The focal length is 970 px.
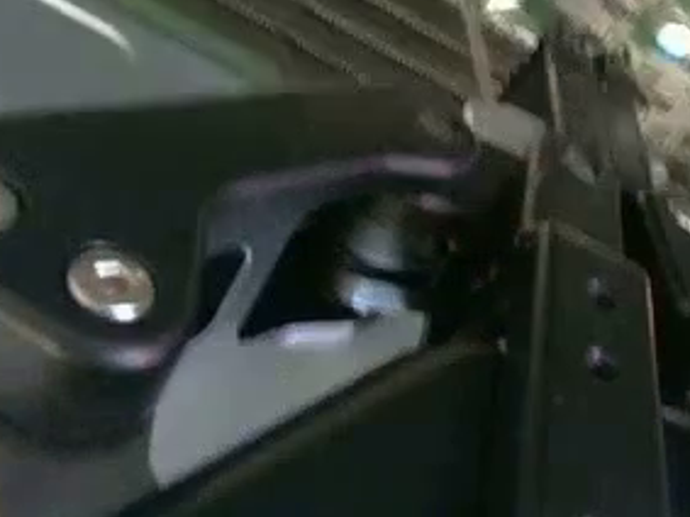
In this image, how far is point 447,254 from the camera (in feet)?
0.37

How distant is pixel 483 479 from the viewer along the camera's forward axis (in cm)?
7.4

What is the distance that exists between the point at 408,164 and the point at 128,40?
0.486ft

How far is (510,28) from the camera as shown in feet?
0.72

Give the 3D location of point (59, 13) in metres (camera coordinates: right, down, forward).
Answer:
(-0.065, -0.057, 0.230)

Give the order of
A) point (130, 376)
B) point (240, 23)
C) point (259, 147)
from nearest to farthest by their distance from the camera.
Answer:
point (130, 376) → point (259, 147) → point (240, 23)

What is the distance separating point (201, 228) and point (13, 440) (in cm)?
2.1

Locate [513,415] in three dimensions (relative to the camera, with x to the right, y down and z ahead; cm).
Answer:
(1.3, 1.2, 7.6)

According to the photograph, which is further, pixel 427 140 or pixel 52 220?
pixel 427 140

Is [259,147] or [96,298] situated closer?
[96,298]

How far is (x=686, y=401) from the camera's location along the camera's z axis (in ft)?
0.31

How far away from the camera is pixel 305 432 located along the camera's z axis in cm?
7.4

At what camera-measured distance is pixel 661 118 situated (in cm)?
22.8

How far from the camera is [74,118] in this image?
0.286 feet

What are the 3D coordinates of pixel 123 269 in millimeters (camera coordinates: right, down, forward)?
(-16, 1, 75)

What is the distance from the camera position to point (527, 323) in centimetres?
8.4

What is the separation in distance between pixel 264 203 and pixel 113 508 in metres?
0.03

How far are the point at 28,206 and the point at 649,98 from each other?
0.18 m

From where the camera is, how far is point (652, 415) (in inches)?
3.08

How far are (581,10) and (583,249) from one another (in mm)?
128

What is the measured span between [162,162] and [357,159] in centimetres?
2.1

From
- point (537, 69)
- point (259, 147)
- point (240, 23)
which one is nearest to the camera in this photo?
point (259, 147)
